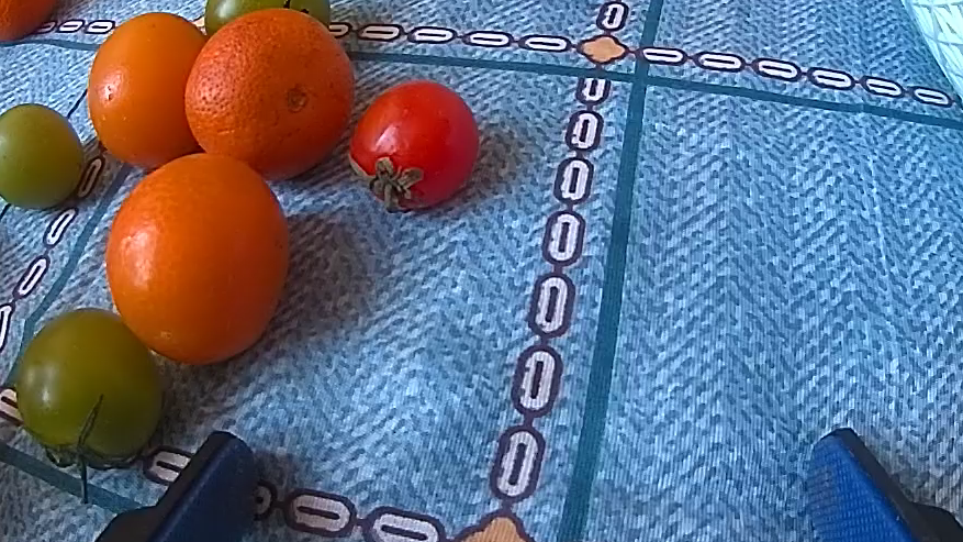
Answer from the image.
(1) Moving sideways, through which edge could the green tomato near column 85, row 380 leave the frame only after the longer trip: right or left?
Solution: Right.
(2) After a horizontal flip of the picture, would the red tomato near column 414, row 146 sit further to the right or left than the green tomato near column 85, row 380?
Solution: Left.
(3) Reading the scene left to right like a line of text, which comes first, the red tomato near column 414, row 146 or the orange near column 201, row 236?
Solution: The orange.
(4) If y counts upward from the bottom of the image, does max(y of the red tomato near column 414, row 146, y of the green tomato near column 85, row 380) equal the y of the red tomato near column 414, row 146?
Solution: Yes.
